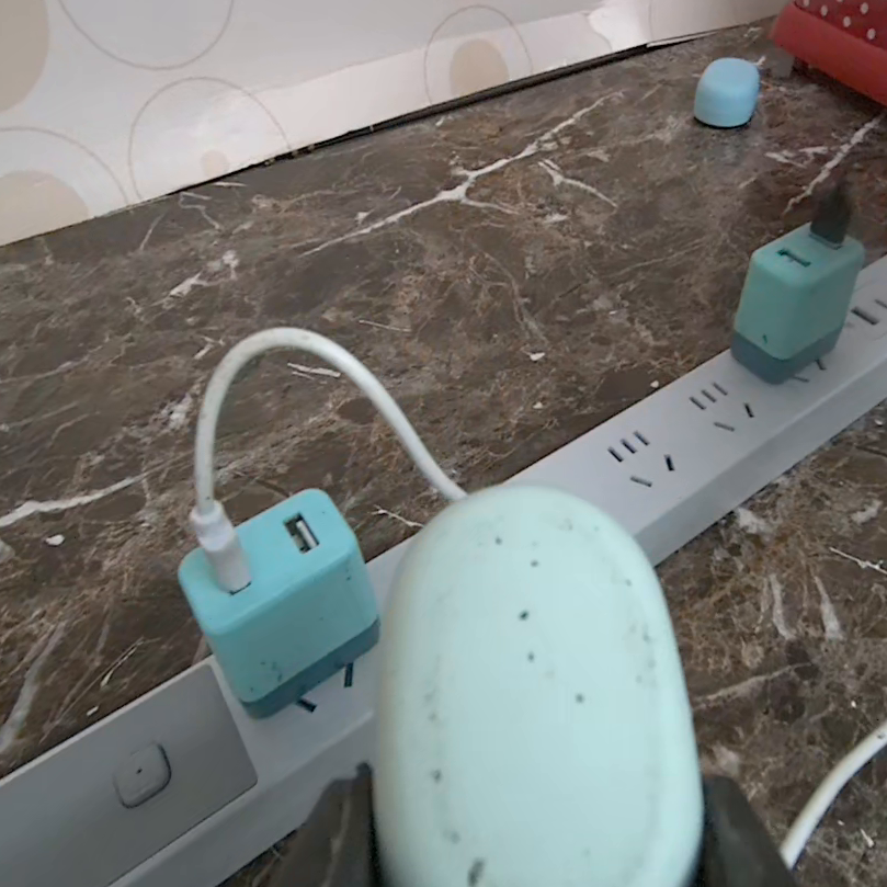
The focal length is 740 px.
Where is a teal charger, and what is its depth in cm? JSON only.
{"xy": [284, 618], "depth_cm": 17.9}
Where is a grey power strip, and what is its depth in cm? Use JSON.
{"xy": [693, 448], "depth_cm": 26.7}
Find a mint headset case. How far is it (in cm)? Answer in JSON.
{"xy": [532, 745], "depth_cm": 8.2}
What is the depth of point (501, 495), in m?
0.103
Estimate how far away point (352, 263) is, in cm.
40.1
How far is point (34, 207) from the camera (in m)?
0.456
